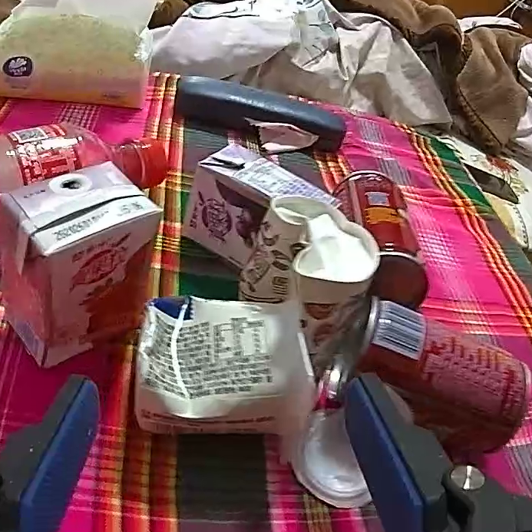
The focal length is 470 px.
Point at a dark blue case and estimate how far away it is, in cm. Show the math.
Location: (256, 109)
Edges: (175, 98), (345, 128)
Size in the image = √((345 − 175)² + (128 − 98)²) = 173 px
True size ≈ 14.4 cm
Distance = focal length × true size ÷ size in the image = 470 × 14.4 ÷ 173 = 39.1 cm
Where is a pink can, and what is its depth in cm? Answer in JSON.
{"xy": [448, 369], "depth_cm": 17.2}
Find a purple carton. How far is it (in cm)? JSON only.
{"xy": [228, 206], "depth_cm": 23.9}
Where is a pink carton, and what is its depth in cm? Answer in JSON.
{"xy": [73, 275], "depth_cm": 15.8}
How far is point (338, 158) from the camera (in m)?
0.385
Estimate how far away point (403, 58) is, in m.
0.792
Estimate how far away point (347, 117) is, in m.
0.454
